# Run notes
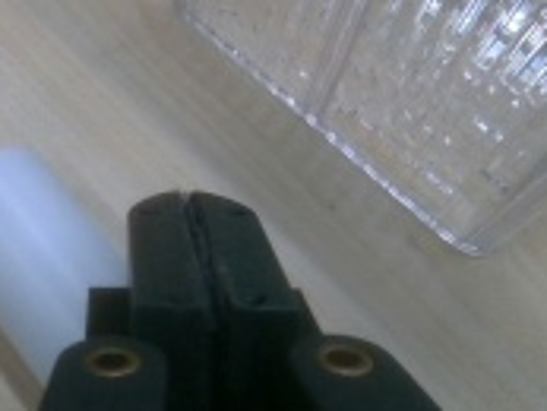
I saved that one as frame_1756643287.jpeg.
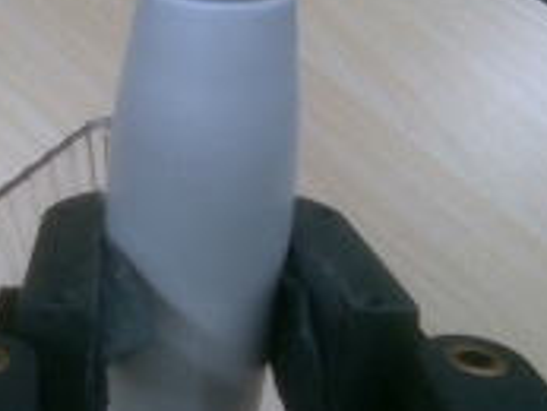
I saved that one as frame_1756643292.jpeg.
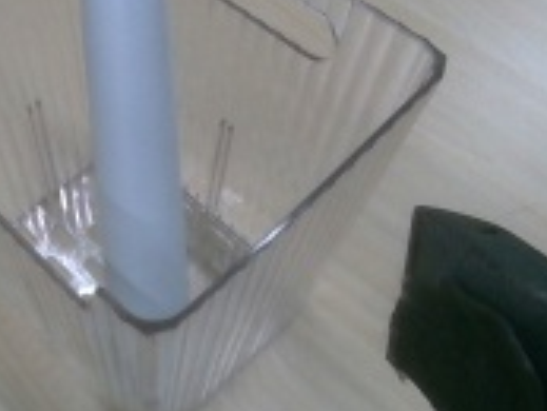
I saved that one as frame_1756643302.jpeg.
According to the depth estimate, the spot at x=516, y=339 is 8.4 centimeters from the camera.
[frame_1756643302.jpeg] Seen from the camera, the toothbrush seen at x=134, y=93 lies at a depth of 17.6 centimeters.
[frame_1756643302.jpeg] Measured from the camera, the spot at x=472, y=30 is 34.1 centimeters away.
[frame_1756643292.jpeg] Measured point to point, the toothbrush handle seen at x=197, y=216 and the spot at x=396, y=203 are 22.3 centimeters apart.
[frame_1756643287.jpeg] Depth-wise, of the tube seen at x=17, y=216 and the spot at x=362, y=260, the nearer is the tube seen at x=17, y=216.
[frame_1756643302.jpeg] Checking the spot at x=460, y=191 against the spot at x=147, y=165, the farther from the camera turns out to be the spot at x=460, y=191.
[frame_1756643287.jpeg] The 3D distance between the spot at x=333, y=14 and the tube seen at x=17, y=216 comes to 7.2 centimeters.
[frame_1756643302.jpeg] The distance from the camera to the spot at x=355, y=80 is 17.6 centimeters.
